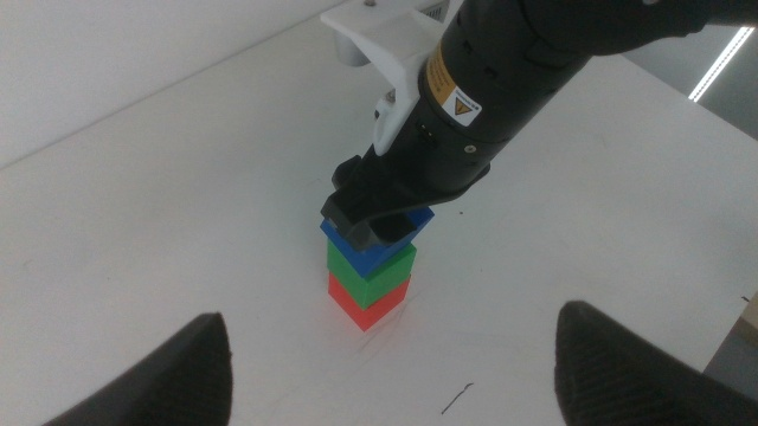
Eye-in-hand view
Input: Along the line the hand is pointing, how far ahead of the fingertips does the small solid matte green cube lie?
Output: 9.6 in.
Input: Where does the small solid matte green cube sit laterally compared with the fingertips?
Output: Left: 0.5 in.
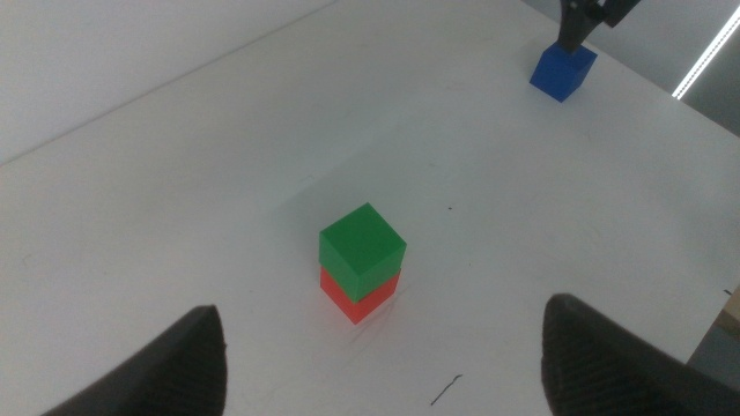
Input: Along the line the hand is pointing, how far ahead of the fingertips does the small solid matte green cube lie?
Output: 10.0 in.
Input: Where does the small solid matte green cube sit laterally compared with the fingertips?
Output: Left: 0.4 in.
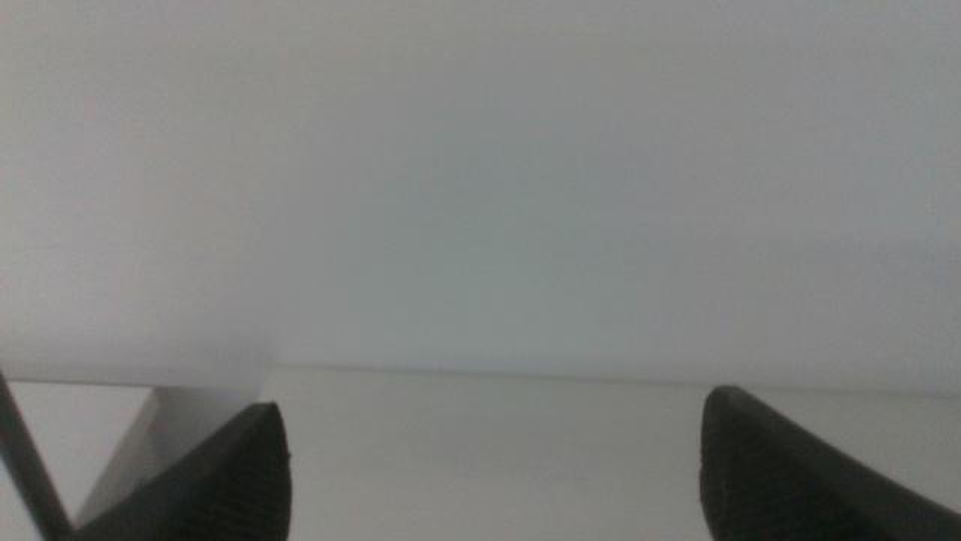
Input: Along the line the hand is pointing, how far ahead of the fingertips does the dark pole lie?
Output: 9.0 in.
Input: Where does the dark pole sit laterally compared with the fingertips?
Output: Left: 10.6 in.
